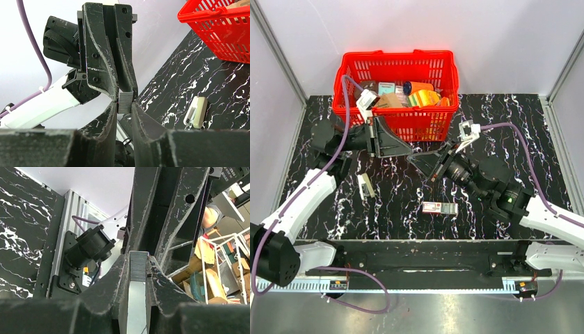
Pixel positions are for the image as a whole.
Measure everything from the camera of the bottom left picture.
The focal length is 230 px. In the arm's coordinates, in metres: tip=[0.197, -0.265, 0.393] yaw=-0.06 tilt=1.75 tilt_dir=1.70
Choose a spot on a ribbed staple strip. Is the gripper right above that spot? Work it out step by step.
Ribbed staple strip: pixel (138, 266)
Going straight down, the gripper lands at: (135, 260)
Offset right in the image ≈ 0.004 m
Offset up in the image ≈ -0.003 m
Image right, in the arm's axes = (cos(yaw), sin(yaw)) = (cos(-0.06), sin(-0.06)) = (0.998, -0.060)
Image up, in the arm's axes = (-sin(yaw), cos(yaw)) = (0.060, 0.998)
Move = offset right × image right + offset up × image up = 0.004 × (0.998, -0.060) + (-0.003) × (0.060, 0.998) = (0.004, -0.003) m
Target = tip + move = (0.197, -0.265) + (0.004, -0.003) = (0.201, -0.268) m
Distance to move = √(0.004² + (-0.003)²) = 0.005 m
Lined up (within 0.02 m)? 0.005 < 0.02, so yes
